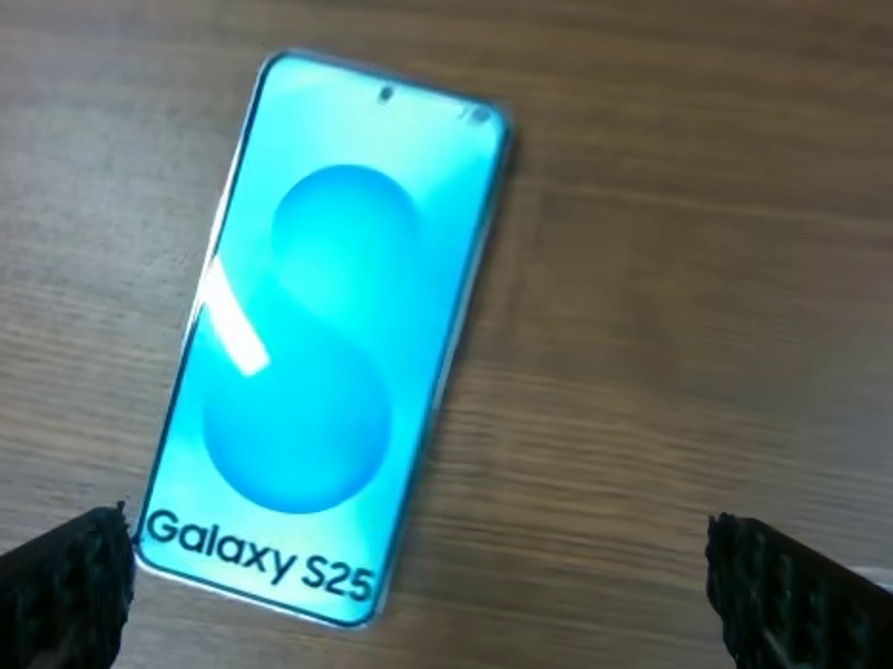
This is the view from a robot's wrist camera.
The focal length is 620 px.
Q: how much further forward from the gripper tips to the phone at <327, 325>
(Unit: meters)
A: 0.079
Q: What left-right shift would put the TCP in line with the phone at <327, 325>? (Unit: meters) Count right as positive.
A: -0.028
